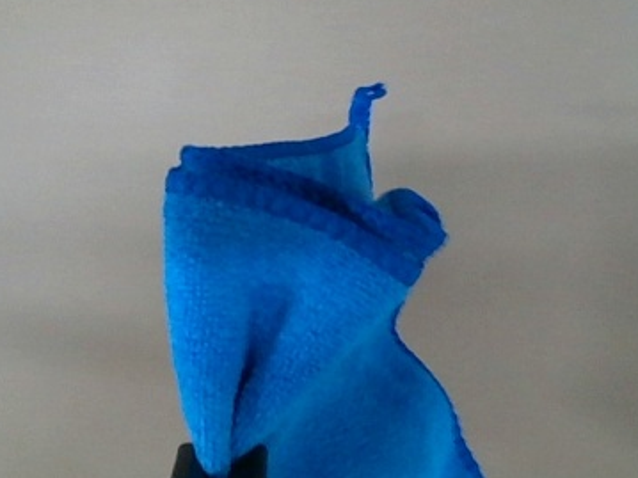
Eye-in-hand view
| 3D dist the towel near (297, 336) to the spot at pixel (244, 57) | 0.316m. |
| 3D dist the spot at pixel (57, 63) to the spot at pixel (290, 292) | 0.427m. |
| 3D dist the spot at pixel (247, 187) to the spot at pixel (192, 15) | 0.334m. |
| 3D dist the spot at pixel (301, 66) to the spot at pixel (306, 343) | 0.293m. |
